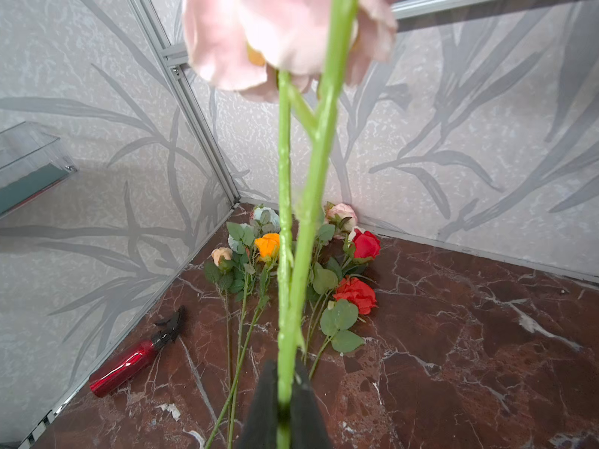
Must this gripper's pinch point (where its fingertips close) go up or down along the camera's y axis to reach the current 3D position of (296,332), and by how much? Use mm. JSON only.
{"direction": "up", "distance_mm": 18}

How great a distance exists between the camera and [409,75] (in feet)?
1.289

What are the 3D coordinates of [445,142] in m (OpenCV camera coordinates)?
(0.234, -0.124, 0.431)

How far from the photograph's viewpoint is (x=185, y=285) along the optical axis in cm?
60.5

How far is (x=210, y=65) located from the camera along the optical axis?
83 millimetres

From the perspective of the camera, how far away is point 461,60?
35.5 cm

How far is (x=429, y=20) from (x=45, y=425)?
3.053ft

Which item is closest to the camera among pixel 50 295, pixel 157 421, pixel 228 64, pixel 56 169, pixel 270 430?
pixel 270 430

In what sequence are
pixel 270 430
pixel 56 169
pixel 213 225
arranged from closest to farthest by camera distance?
pixel 270 430
pixel 56 169
pixel 213 225

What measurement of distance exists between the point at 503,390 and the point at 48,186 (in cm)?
71.4

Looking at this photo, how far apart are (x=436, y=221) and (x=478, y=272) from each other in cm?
11.2

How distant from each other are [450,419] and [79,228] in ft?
2.373

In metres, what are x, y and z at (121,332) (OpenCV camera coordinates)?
(-0.462, 0.261, 0.617)

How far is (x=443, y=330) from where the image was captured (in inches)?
16.65

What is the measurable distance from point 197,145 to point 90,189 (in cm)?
28.6

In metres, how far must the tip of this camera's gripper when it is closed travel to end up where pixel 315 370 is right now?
0.369

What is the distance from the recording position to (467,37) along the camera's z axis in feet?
1.107

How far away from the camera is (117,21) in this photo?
0.491 m

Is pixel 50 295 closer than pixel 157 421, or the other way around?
pixel 157 421

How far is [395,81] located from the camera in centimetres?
40.6

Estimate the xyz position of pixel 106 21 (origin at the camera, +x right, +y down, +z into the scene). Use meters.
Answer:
(-0.385, -0.379, 0.476)

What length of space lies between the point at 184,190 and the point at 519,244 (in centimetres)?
75.8

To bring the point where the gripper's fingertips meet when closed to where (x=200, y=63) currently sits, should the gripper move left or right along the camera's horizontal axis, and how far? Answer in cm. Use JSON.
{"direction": "left", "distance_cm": 2.5}

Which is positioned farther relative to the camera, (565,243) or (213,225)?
(213,225)

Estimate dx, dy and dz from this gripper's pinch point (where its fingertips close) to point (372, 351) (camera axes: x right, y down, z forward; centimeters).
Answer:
(12.5, 14.2, 32.8)

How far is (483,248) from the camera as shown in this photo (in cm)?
51.6

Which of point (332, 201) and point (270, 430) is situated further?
point (332, 201)
